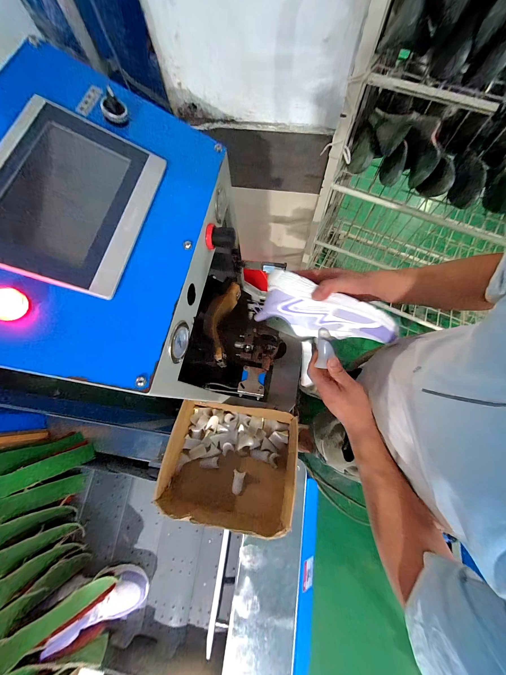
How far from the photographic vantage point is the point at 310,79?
0.574 meters

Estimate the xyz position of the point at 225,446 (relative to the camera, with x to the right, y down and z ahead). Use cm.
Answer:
(-7.7, 30.3, 62.9)

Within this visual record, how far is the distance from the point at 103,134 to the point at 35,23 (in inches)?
27.51

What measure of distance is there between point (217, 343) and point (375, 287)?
34.5 cm

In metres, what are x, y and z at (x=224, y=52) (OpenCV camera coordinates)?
(-0.069, -0.700, 0.555)

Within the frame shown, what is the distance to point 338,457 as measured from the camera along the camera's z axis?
57.3cm

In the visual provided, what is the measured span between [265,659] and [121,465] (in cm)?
56.7

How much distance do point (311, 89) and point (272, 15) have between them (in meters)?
0.162

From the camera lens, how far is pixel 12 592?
0.459 m

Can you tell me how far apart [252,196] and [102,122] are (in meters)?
0.699

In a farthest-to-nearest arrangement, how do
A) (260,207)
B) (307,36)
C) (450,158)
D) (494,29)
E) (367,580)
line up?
(367,580), (260,207), (450,158), (307,36), (494,29)

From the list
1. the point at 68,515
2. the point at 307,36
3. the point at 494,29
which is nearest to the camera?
the point at 494,29

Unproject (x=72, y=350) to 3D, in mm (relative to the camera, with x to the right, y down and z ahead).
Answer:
(-180, 13, 226)

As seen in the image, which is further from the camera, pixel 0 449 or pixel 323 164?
pixel 323 164

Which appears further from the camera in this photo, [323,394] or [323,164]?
[323,164]

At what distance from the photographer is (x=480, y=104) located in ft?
1.322

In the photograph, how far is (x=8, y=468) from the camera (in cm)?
52.7

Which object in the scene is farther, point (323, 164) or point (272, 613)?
point (323, 164)

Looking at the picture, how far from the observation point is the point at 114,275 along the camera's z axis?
246mm

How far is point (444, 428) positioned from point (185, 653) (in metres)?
0.852

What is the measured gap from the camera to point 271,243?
112.1 centimetres

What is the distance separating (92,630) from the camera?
52.4 centimetres

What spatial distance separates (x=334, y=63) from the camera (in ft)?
1.784
